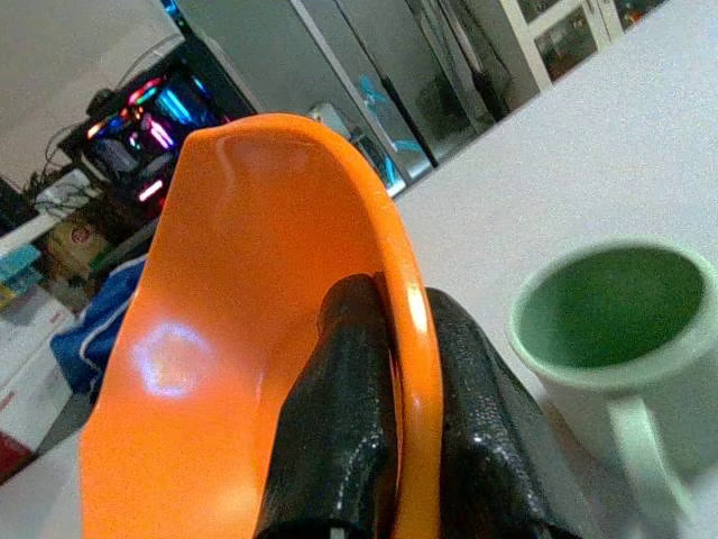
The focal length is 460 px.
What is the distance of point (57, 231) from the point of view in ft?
3.475

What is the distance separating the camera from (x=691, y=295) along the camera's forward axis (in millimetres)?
196

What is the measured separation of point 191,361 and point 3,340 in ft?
2.820

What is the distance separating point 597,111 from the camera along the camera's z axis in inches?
21.20

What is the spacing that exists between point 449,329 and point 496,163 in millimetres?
564

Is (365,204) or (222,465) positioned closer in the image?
(365,204)

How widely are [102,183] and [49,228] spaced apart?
0.600 feet

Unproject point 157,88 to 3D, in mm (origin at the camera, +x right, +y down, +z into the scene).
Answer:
(-464, -404, 1041)

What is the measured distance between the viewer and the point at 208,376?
0.187 meters

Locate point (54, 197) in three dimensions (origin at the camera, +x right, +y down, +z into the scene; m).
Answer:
(-0.749, -0.165, 1.112)

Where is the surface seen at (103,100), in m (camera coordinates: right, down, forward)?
(-0.596, -0.381, 1.054)

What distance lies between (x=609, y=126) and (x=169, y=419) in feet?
1.676

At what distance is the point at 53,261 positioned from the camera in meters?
1.019

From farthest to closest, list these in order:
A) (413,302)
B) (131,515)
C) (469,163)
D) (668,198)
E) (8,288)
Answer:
(8,288) → (469,163) → (668,198) → (131,515) → (413,302)

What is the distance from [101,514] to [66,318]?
957mm

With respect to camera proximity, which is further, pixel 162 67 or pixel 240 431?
pixel 162 67

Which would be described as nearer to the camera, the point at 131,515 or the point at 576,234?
the point at 131,515

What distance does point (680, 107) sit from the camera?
43.7 centimetres

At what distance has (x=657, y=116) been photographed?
44.8cm

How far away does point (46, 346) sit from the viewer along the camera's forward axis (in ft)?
2.927

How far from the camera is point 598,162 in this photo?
0.447 meters

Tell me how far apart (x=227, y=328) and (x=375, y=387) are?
0.447 feet

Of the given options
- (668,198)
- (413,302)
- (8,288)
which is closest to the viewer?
(413,302)
